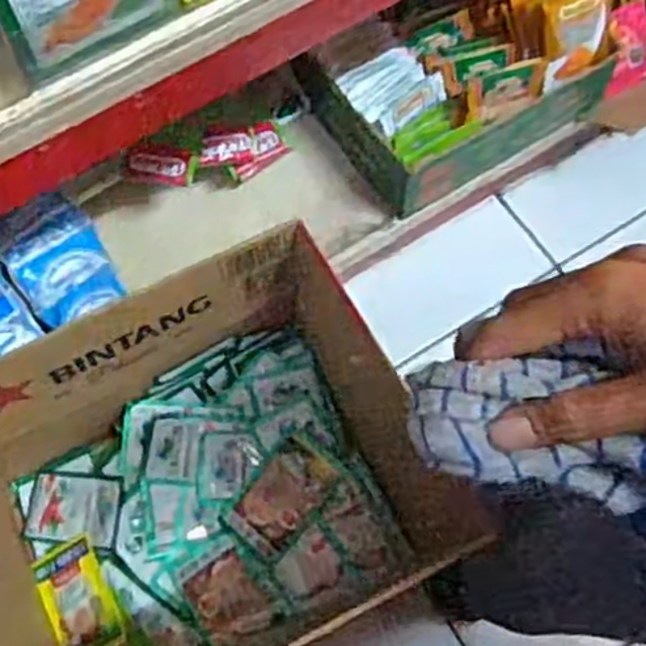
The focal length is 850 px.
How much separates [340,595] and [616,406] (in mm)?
481

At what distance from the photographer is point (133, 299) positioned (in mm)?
600

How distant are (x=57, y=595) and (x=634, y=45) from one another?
2.521ft

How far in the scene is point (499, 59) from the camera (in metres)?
0.811

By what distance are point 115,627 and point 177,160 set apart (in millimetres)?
403

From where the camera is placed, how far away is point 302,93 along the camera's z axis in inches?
33.79

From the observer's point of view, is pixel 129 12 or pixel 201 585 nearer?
pixel 129 12

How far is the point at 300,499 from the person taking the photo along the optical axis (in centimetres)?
78.0

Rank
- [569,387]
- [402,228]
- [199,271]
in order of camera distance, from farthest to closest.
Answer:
[402,228], [199,271], [569,387]

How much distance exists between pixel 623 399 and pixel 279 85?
1.898 feet

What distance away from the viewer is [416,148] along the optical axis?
78.0cm

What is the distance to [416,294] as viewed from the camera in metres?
0.991

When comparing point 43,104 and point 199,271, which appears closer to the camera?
point 43,104

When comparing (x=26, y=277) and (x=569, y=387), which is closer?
(x=569, y=387)

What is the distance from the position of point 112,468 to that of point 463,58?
511 millimetres

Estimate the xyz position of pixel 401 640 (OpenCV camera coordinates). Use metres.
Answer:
(0.062, 0.262, 0.779)

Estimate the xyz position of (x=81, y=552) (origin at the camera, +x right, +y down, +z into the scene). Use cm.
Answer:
(-21.2, 19.6, 76.0)

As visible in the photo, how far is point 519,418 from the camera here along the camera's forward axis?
0.352 metres

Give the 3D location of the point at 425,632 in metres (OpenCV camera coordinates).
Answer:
(0.082, 0.255, 0.779)

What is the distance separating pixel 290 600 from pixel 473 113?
45.9 cm

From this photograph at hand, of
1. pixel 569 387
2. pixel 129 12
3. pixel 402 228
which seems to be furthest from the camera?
pixel 402 228

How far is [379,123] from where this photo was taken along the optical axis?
77.7 centimetres

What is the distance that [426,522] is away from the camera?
763 mm
